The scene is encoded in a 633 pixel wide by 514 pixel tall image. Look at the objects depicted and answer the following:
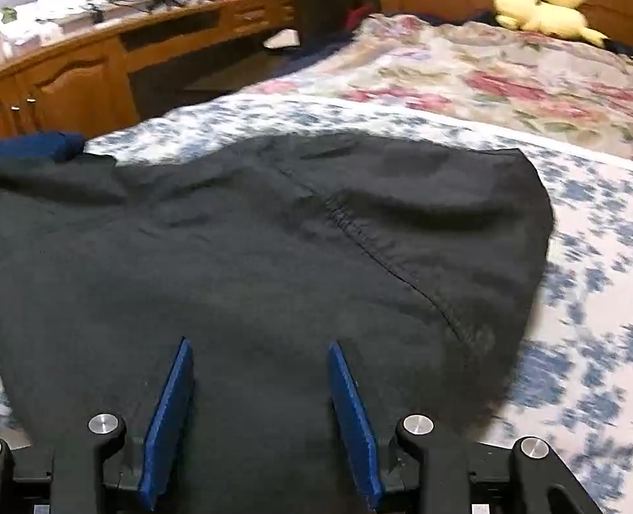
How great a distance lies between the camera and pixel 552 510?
0.057 m

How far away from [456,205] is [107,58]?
1258 millimetres

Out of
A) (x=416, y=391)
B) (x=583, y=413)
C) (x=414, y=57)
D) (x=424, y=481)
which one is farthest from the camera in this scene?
(x=414, y=57)

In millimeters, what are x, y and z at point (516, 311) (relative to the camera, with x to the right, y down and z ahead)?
(89, 24, 163)

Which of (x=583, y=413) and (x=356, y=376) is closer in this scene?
(x=356, y=376)

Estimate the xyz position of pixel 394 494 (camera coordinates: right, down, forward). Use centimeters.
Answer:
(1.6, 4.4, 6.5)

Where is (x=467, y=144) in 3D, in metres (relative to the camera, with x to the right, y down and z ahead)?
(0.191, -0.138, 0.468)

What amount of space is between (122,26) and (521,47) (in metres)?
1.309

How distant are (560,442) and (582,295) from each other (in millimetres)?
119

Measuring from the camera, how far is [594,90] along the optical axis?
0.767m

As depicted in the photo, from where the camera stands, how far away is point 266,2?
1563mm

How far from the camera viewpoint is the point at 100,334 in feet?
0.436

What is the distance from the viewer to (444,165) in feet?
0.672

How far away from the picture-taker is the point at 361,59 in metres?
1.023

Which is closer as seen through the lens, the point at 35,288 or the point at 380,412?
the point at 380,412

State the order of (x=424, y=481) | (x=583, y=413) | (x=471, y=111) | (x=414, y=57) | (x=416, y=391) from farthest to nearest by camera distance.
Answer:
(x=414, y=57) > (x=471, y=111) > (x=583, y=413) > (x=416, y=391) > (x=424, y=481)

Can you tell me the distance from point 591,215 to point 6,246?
45.0 cm

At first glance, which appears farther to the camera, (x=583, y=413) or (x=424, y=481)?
(x=583, y=413)

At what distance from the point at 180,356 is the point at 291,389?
36 millimetres

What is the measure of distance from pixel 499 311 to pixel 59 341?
176mm

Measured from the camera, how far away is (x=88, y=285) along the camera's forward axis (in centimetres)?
15.0

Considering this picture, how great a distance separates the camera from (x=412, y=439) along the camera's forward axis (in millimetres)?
74

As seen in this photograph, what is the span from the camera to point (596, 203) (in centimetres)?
33.5
